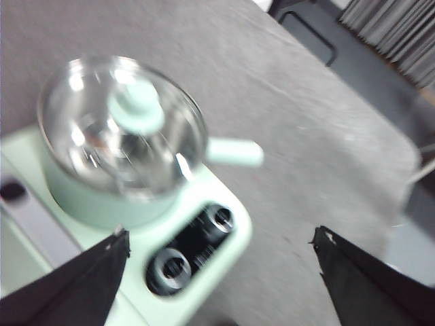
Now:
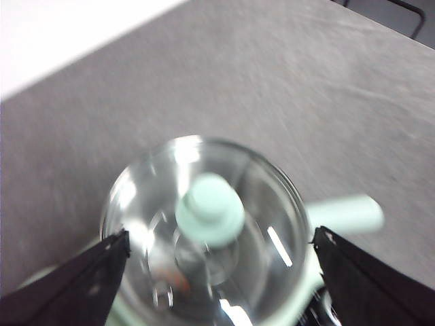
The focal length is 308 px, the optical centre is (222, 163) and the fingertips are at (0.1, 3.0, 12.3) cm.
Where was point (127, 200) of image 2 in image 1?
[76, 87]
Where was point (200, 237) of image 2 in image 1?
[124, 123]
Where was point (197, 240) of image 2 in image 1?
[121, 127]
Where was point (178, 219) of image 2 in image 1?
[111, 108]
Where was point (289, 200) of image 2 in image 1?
[199, 129]
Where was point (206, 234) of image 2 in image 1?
[131, 123]
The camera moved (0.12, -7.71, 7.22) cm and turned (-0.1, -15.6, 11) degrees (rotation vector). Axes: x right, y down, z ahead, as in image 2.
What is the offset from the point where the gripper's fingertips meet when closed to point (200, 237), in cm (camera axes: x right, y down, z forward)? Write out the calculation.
In image 1: (124, 123)
Lens distortion: small
Without the rotation = (124, 123) rotated by (0.1, 15.6, -11) degrees = (205, 135)
Parallax in y = 135 - 237 = -102 px
Pixels from centre = 135 - 163 = -28 px
Depth = (focal length * move down - pixels from centre * move ahead) / parallax = (308 * (-7.71) - (-28) * 7.22) / (-102) = (-2374.68 - (-202.16)) / (-102) = -2172.52 / (-102) = 21.3 cm
Right of the camera = (x - centre x) * depth / focal length = (200 - 222) * 21.3 / 308 = -1.5 cm
Down from the camera = (y - centre y) * depth / focal length = (237 - 163) * 21.3 / 308 = 5.1 cm
Offset = (right, down, depth) - fingertips = (-1.5, 5.1, 21.3) - (0.1, 3.0, 12.3) = (-1.6, 2.1, 9.0) cm
If I closed now, would that point be between the fingertips? no
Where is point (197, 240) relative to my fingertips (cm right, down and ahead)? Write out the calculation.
In image 1: (121, 127)
Lens distortion: small
Without the rotation = (121, 127) rotated by (0.1, 15.6, -11) degrees = (203, 139)
Parallax in y = 139 - 240 = -101 px
Pixels from centre = 139 - 163 = -24 px
Depth = (focal length * move down - pixels from centre * move ahead) / parallax = (308 * (-7.71) - (-24) * 7.22) / (-101) = (-2374.68 - (-173.28)) / (-101) = -2201.4 / (-101) = 21.8 cm
Right of the camera = (x - centre x) * depth / focal length = (197 - 222) * 21.8 / 308 = -1.8 cm
Down from the camera = (y - centre y) * depth / focal length = (240 - 163) * 21.8 / 308 = 5.5 cm
Offset = (right, down, depth) - fingertips = (-1.8, 5.5, 21.8) - (0.1, 3.0, 12.3) = (-1.9, 2.5, 9.5) cm
If I closed now, would that point be between the fingertips? no
